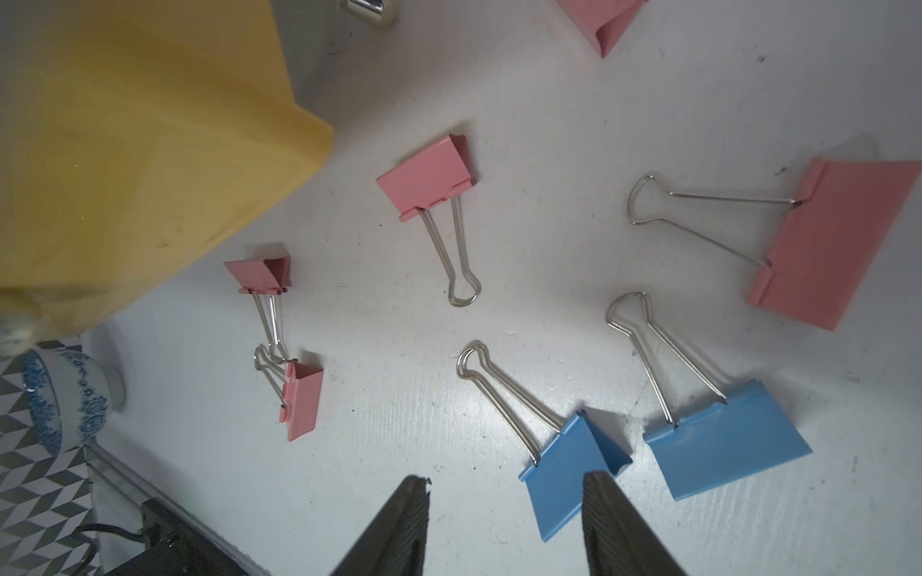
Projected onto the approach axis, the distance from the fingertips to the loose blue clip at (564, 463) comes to 4.5 cm.
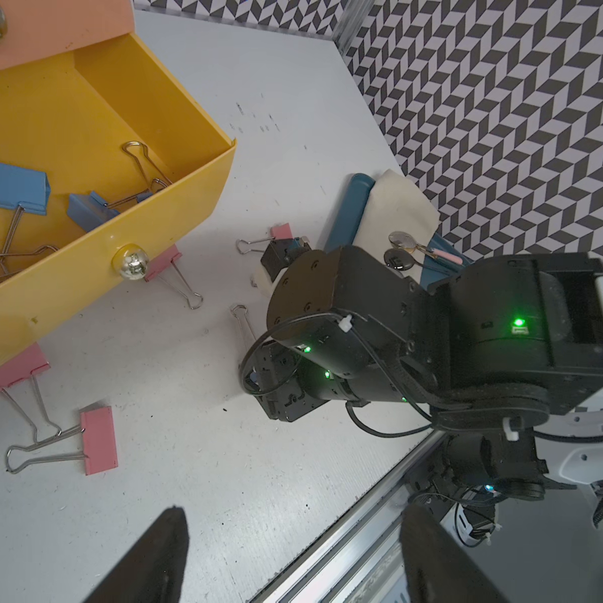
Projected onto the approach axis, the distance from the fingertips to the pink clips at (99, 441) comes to 16.1 cm.
